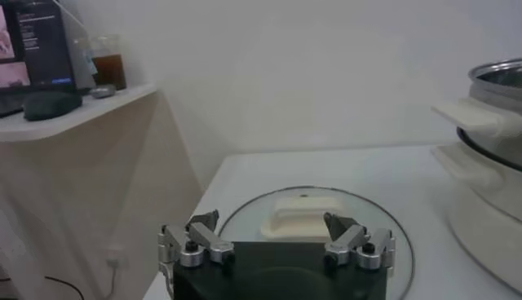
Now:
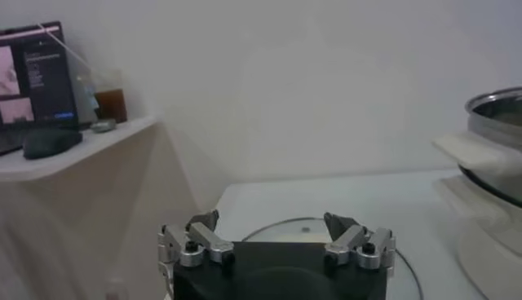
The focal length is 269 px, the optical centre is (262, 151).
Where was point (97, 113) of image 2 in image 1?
[95, 79]
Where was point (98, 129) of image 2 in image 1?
[97, 94]
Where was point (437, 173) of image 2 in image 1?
[434, 147]
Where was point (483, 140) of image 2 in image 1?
[483, 105]
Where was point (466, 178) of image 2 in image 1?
[463, 144]
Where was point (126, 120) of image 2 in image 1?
[125, 87]
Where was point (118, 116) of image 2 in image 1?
[117, 82]
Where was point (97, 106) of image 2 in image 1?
[95, 71]
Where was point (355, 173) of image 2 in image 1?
[353, 146]
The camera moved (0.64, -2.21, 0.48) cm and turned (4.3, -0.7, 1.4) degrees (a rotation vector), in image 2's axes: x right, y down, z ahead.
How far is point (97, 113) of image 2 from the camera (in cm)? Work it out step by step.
Match in image 1: (95, 79)
Lens distortion: small
Corrected for the turn = (95, 79) rotated by (-4.3, 0.7, -1.4) degrees = (101, 105)
Parallax in y = 105 - 113 = -8 px, too small to triangulate
Estimated depth ≈ 65.0 cm
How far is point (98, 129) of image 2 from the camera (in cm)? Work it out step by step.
Match in image 1: (97, 94)
Lens distortion: small
Corrected for the turn = (97, 94) rotated by (-4.3, 0.7, -1.4) degrees = (102, 119)
Parallax in y = 119 - 129 = -10 px
Pixels from centre = 119 - 151 = -32 px
Depth = (focal length × move down - pixels from centre × move ahead) / parallax = (269 × (-2.21) - (-32) × 0.48) / (-10) = (-594.49 - (-15.36)) / (-10) = -579.13 / (-10) = 57.9 cm
